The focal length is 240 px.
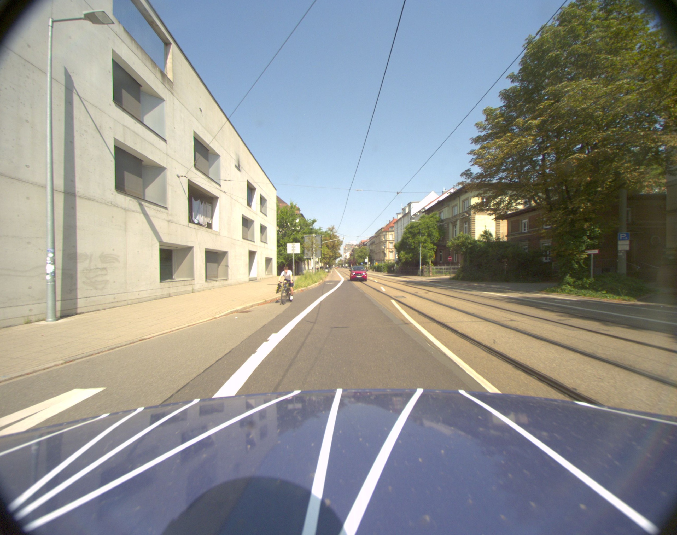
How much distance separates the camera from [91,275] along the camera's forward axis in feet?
26.3

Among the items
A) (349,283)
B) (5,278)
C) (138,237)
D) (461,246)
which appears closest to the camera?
(5,278)

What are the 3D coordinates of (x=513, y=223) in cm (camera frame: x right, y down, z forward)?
(1978, -531, 2703)

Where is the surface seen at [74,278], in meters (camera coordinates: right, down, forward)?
(-8.40, 0.26, 7.52)

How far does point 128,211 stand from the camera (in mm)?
9511

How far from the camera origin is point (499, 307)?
8.87m

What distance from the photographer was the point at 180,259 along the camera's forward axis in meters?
13.2

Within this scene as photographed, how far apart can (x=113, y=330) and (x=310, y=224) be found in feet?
109

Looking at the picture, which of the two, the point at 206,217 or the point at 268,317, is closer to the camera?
the point at 268,317

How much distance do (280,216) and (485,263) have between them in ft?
93.5

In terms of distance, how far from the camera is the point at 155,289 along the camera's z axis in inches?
429

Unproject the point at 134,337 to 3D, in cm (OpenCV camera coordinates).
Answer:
(-534, 175, 617)

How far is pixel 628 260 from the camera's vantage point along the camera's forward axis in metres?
20.7

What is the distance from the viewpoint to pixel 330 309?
9.47 metres

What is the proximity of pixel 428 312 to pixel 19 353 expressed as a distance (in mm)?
10115

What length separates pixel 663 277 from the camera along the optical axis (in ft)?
47.8

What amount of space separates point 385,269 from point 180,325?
195 ft

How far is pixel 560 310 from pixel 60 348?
14195mm

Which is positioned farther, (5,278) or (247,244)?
(247,244)

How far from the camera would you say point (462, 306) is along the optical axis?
903cm

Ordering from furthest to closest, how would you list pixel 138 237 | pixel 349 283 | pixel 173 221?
pixel 349 283
pixel 173 221
pixel 138 237

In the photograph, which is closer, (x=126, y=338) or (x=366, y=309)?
(x=126, y=338)

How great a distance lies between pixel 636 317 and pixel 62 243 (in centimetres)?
1777
